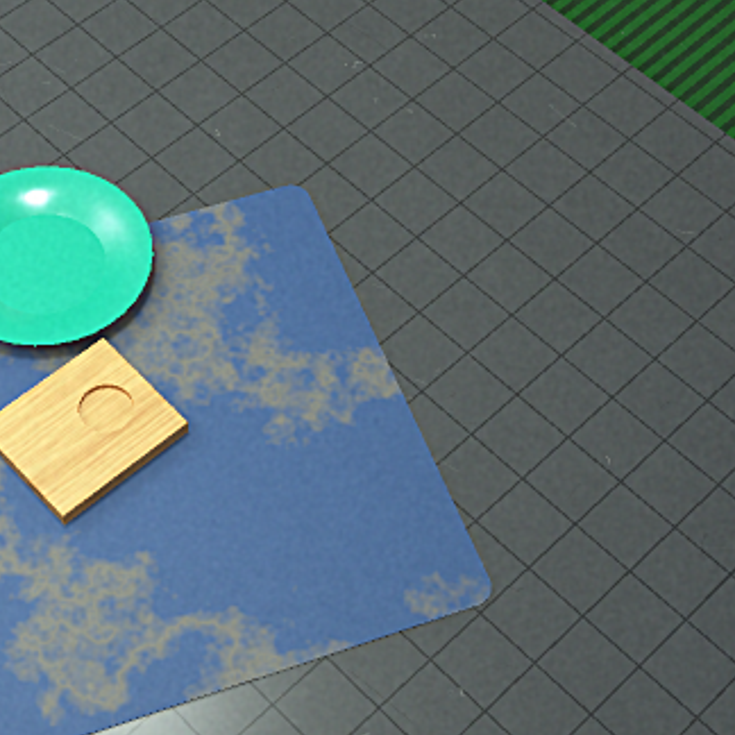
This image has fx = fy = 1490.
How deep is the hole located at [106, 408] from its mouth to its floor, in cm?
0.5 cm.
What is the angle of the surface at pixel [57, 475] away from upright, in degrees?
90 degrees.
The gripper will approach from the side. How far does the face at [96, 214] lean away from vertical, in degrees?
67 degrees.
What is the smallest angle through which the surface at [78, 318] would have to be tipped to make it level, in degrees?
21 degrees.
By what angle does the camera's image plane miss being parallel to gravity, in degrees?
57 degrees.
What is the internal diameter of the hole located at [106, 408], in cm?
3.9 cm.
